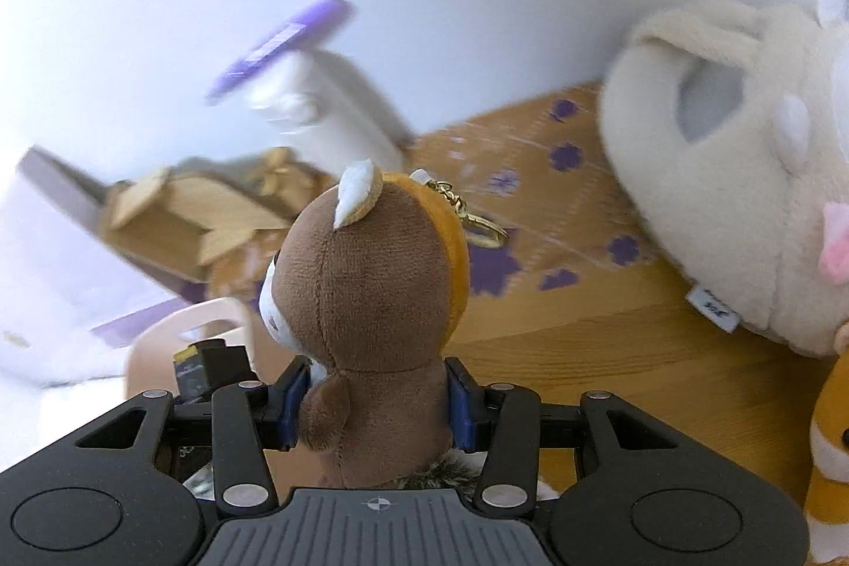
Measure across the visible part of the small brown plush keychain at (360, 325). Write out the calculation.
True size: about 5.1 cm
Opposite edges: (261, 313), (450, 336)
Size in pixels = sqrt((450 - 261)^2 + (336 - 313)^2) = 190 px
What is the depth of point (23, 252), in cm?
49.9
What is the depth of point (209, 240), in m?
0.569
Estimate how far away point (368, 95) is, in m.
0.392
